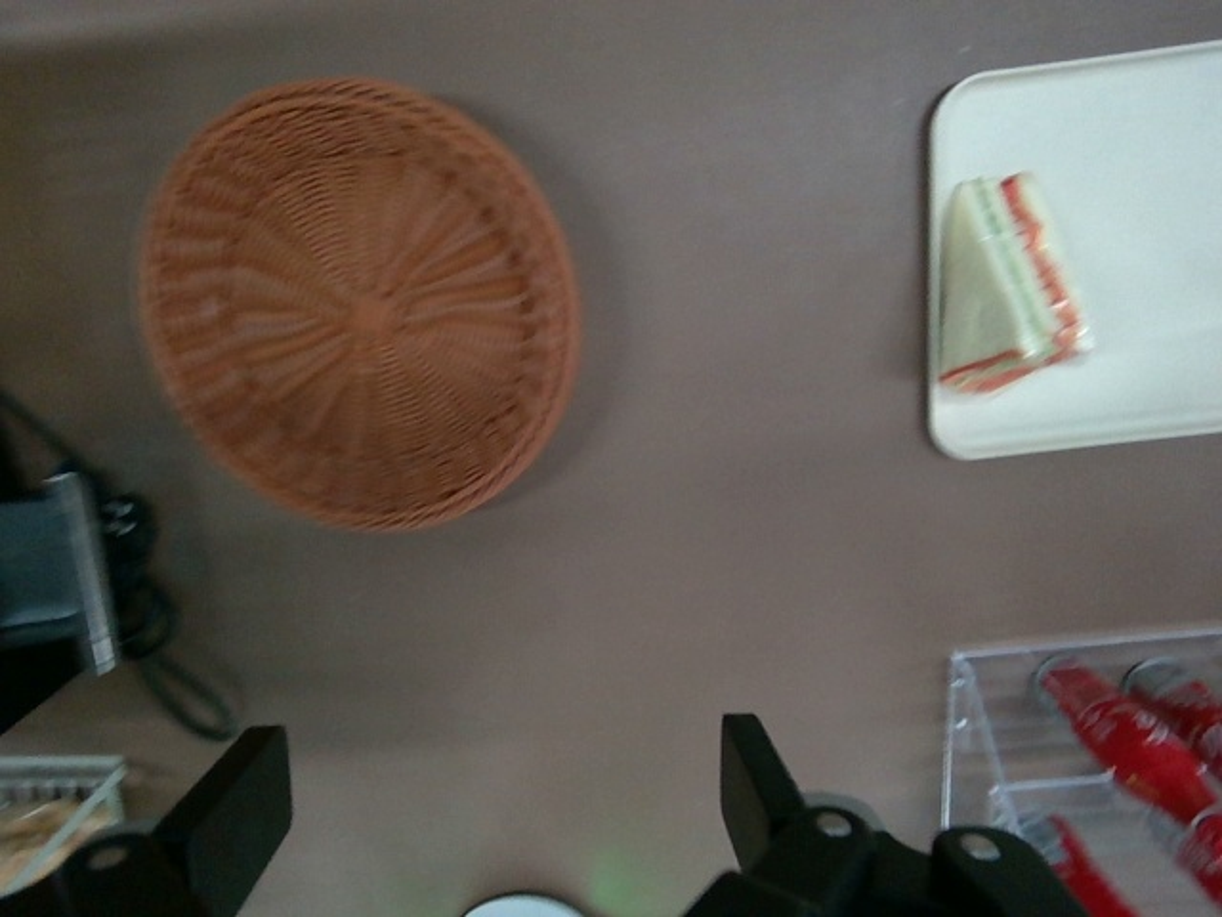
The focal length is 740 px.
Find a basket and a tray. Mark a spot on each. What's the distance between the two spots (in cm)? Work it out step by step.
Basket: pixel (358, 287), depth ≈ 52.5 cm
Tray: pixel (1117, 134), depth ≈ 50.0 cm
Gap in the image plane ≈ 53.3 cm
Depth gap = 52.5 - 50.0 = 2.5 cm
Total distance = sqrt(gap in the image plane^2 + depth gap^2) = sqrt(53.3^2 + 2.5^2) = 53.4 cm
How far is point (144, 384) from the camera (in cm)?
56.0
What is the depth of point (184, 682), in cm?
63.5
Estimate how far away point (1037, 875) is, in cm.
9.2
